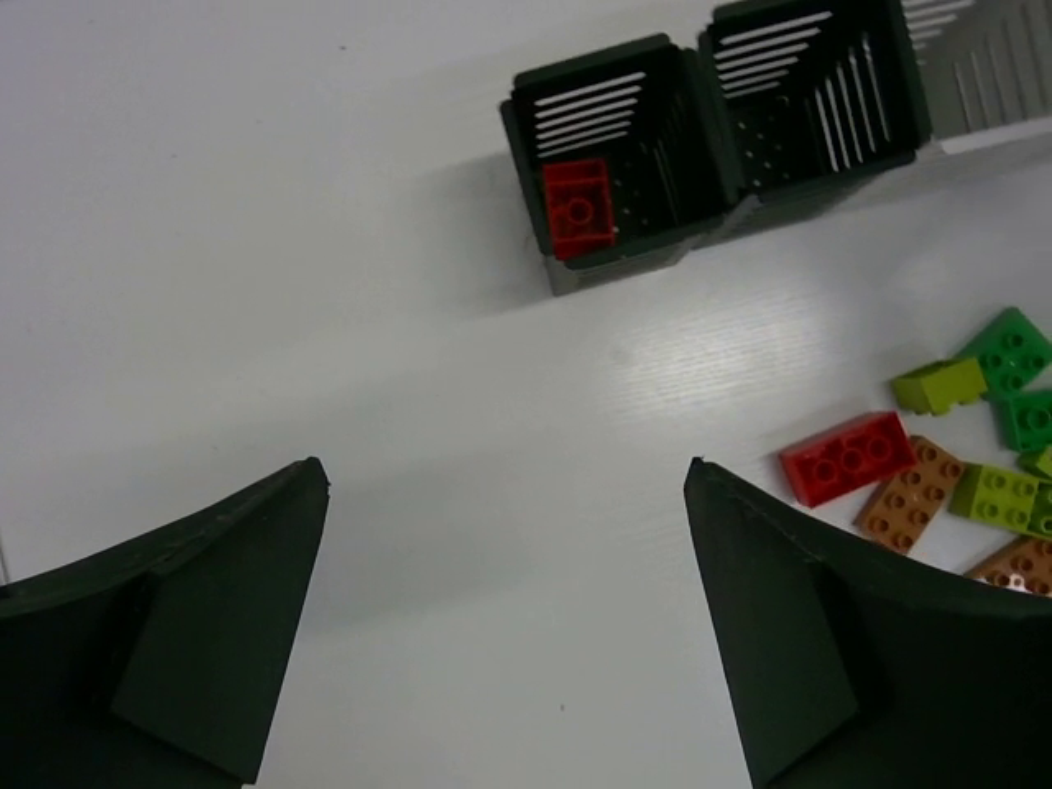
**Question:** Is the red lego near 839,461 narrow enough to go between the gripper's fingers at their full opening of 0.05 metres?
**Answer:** Yep.

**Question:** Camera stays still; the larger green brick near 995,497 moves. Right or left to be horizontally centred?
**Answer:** Left.

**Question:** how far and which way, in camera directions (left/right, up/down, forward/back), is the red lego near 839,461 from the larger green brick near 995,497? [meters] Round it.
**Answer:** 0.09 metres left, 0.02 metres up and 0.00 metres back.

